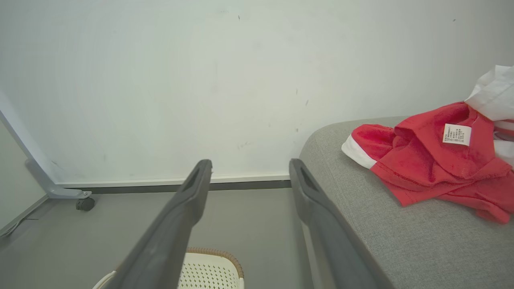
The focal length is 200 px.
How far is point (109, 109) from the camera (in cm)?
66.7
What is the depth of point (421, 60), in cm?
51.8
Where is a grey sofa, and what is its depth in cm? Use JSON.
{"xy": [401, 241], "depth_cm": 21.9}
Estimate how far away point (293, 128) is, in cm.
65.1
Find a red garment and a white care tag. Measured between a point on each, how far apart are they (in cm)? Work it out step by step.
Red garment: at (425, 168), depth ≈ 24.2 cm
White care tag: at (456, 134), depth ≈ 23.8 cm
Offset across the image ≈ 5.8 cm
Depth offset = 24.2 − 23.8 = 0.4 cm
Straight-line distance = √(offset across the image² + depth offset²) = √(5.8² + 0.4²) = 5.8 cm
